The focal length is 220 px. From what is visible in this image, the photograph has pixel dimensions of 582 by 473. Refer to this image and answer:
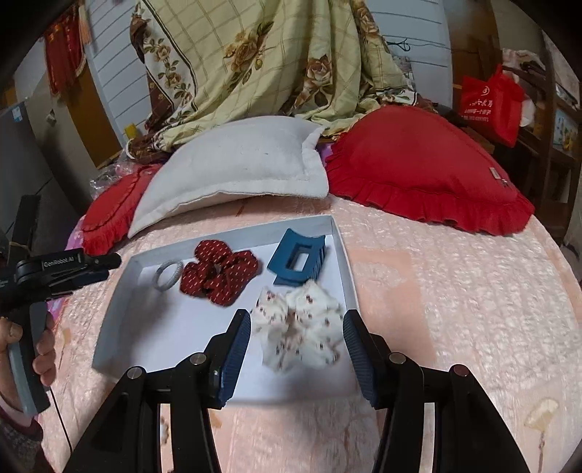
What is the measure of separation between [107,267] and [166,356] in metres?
0.126

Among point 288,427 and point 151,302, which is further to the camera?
point 151,302

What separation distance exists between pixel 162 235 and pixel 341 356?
0.382m

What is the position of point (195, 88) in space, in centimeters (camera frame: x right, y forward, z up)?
(-40.0, 65.8, 69.6)

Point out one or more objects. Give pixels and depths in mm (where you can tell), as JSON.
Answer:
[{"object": "white pillow", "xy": [236, 171], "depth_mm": 308}, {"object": "floral quilt", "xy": [262, 58]}, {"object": "tray", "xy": [338, 247], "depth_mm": 253}, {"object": "white cherry-print scrunchie", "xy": [298, 328], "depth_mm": 186}]

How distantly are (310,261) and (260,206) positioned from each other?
0.178 metres

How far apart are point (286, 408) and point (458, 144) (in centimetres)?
43.1

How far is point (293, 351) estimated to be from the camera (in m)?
0.177

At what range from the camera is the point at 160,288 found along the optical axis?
28.9 centimetres

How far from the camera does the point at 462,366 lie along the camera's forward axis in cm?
6.0

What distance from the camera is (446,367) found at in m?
0.155

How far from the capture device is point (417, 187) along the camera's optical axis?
0.280 metres

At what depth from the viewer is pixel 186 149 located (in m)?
0.386

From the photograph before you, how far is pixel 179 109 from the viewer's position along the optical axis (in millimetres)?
711

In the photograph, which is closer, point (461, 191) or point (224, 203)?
point (461, 191)

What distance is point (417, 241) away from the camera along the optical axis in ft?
0.851

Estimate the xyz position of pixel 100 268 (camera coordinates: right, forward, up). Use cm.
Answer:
(-21.7, 18.4, -1.1)

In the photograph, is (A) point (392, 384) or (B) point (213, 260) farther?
(B) point (213, 260)
